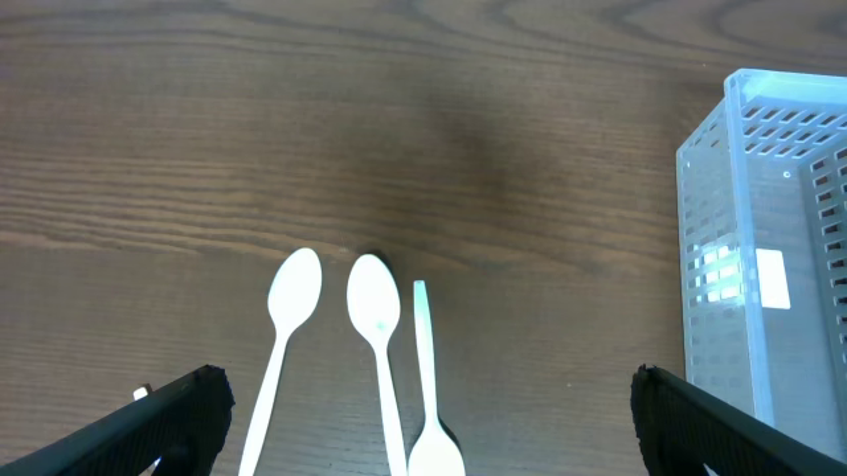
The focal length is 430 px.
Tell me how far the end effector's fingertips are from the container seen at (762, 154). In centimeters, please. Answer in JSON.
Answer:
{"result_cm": 38.0}
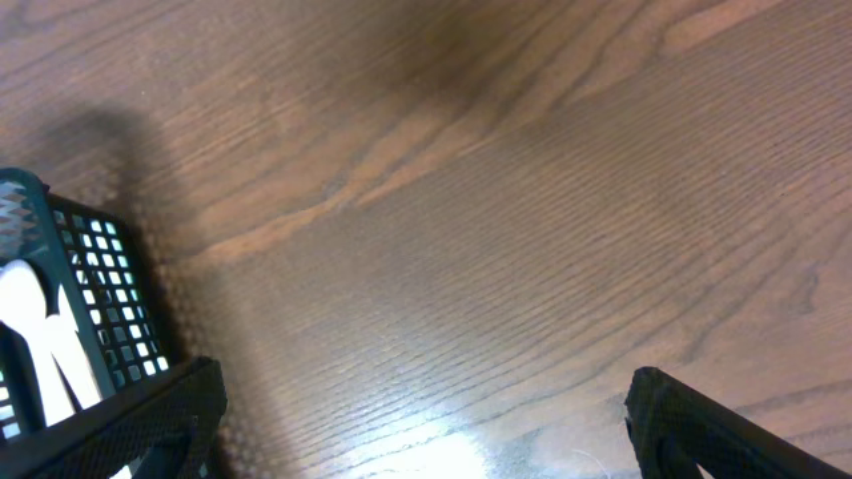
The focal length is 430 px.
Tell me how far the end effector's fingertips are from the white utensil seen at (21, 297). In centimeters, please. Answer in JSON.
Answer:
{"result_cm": 34.8}
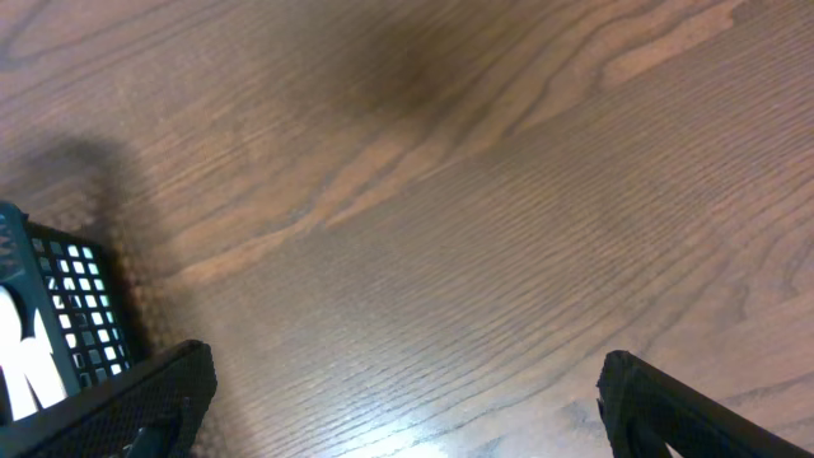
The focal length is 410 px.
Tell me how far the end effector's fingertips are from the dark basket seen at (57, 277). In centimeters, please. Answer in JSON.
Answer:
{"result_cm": 25.9}
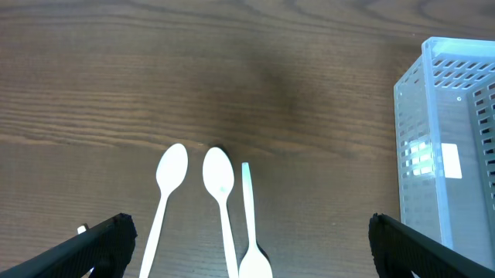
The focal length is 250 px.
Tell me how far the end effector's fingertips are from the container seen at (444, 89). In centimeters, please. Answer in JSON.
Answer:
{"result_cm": 38.4}
